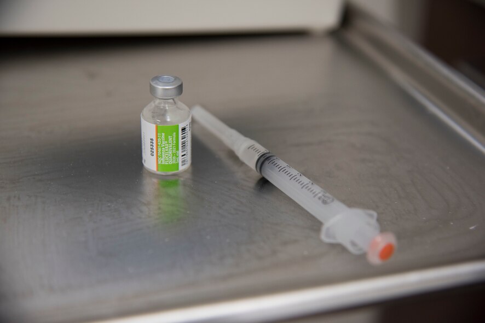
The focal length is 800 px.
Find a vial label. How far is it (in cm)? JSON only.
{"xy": [166, 146], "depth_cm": 33.4}
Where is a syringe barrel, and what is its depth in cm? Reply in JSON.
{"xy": [300, 188], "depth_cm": 32.9}
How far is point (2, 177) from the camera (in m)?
0.34
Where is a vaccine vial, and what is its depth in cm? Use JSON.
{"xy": [166, 128], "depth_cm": 32.9}
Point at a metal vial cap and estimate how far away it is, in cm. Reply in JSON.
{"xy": [166, 87], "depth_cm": 32.3}
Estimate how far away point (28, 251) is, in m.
0.30
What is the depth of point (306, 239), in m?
0.31
